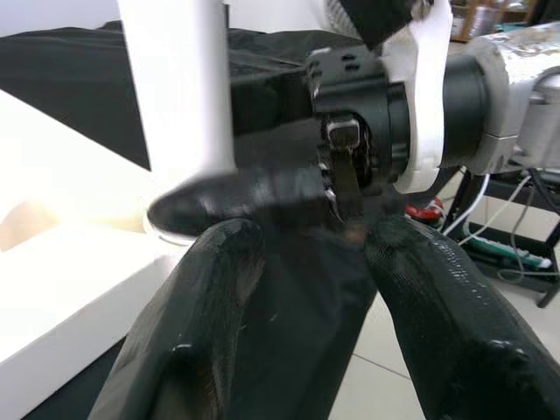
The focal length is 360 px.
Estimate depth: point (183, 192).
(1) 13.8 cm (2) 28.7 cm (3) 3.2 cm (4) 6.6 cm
1

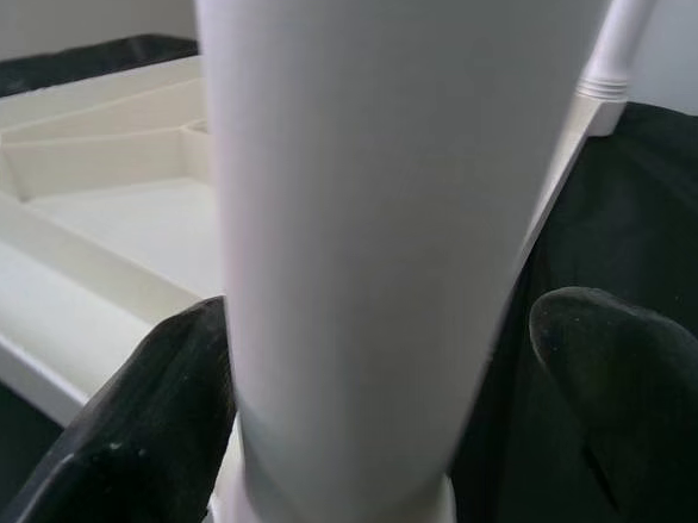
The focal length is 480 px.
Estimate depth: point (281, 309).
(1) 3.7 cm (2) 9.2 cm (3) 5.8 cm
3

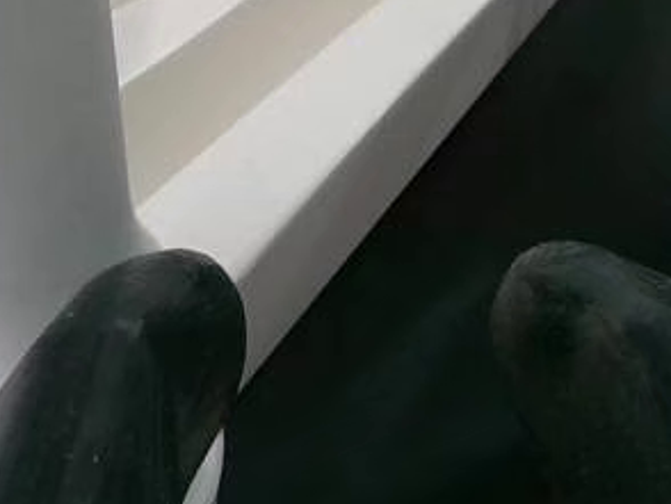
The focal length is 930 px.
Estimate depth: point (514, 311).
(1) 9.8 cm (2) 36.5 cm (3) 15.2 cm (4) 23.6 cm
1

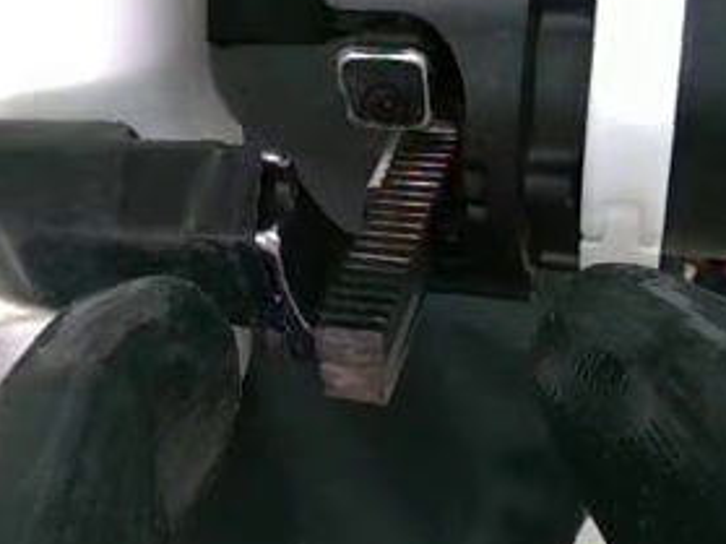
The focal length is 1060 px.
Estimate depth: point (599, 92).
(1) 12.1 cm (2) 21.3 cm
1

